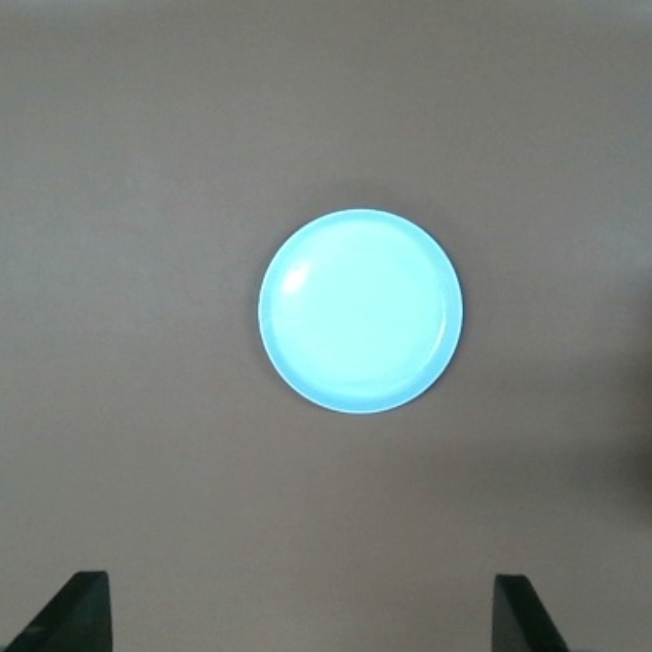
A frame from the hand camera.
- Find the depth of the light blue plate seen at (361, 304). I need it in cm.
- 60.4cm, roughly.
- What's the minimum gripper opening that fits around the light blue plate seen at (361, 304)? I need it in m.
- About 0.186m, judging by the image.
